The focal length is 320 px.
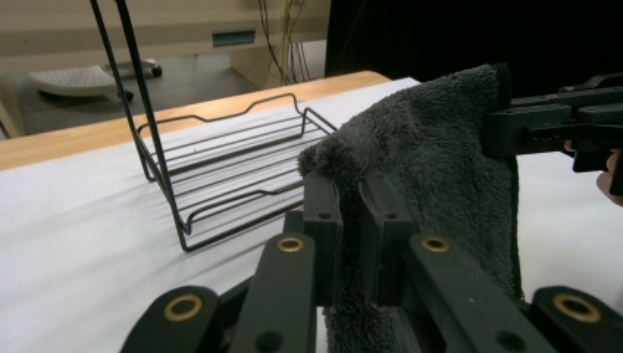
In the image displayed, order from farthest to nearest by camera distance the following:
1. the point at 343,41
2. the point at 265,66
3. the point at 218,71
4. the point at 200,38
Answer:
the point at 218,71 > the point at 265,66 > the point at 343,41 > the point at 200,38

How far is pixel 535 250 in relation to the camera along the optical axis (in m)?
0.318

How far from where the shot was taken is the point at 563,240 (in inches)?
13.09

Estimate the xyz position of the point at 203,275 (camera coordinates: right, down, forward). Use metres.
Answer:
(-0.087, 0.079, 0.254)

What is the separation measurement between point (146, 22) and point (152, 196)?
1.202 meters

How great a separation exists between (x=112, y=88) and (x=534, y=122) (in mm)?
1804

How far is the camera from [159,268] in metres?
0.254

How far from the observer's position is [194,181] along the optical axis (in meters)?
0.340

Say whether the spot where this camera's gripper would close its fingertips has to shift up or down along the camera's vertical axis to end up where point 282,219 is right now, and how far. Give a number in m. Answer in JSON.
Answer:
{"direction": "down", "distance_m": 0.034}

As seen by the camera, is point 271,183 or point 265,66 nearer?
point 271,183

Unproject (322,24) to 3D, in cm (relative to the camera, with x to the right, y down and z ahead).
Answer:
(5.6, -81.0, 168.9)

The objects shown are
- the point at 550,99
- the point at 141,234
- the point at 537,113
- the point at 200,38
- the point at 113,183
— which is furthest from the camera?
the point at 200,38

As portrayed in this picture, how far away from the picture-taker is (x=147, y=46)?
127.3 cm

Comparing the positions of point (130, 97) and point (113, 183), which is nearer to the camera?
point (113, 183)

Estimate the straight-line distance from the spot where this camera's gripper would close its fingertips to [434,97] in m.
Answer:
0.082

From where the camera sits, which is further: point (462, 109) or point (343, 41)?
point (343, 41)

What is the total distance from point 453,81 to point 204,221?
0.238 metres

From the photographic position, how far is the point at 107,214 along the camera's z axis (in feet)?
0.956

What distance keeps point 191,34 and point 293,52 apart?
1.822 feet

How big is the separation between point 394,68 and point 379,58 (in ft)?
0.308

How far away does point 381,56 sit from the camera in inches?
58.37

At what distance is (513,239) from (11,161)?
0.480 metres

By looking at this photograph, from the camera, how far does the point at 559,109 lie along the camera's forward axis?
158 mm

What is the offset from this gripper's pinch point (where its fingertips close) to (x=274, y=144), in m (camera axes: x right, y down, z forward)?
(-0.058, -0.048, 0.298)

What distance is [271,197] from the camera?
0.335m

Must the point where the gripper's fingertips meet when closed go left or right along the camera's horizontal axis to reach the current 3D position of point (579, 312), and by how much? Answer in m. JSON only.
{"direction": "right", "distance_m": 0.029}

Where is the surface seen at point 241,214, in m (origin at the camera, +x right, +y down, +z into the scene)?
(-0.068, 0.036, 0.311)
